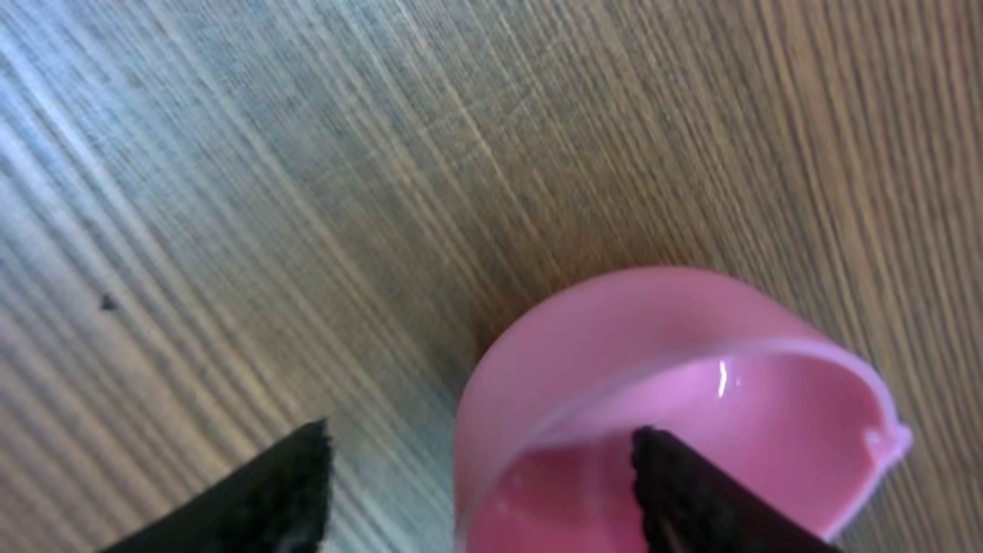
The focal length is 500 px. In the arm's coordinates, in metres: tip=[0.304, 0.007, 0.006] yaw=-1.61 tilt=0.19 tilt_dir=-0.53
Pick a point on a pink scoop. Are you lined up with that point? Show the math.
Pink scoop: pixel (661, 346)
Spot straight below the gripper: (480, 401)
Gap right in the image ≈ 0.020 m
Gap up in the image ≈ 0.034 m
Image right, in the arm's axes = (cos(yaw), sin(yaw)) = (cos(-1.61), sin(-1.61)) = (-0.039, -0.999)
Image up, in the arm's axes = (-sin(yaw), cos(yaw)) = (0.999, -0.039)
Move = gap right × image right + gap up × image up = 0.020 × (-0.039, -0.999) + 0.034 × (0.999, -0.039) = (0.033, -0.021) m
Target = tip + move = (0.304, 0.007) + (0.033, -0.021) = (0.337, -0.014) m
Distance to move = √(0.033² + (-0.021)²) = 0.039 m
Lined up (within 0.02 m)? 0.039 ≥ 0.02, so no
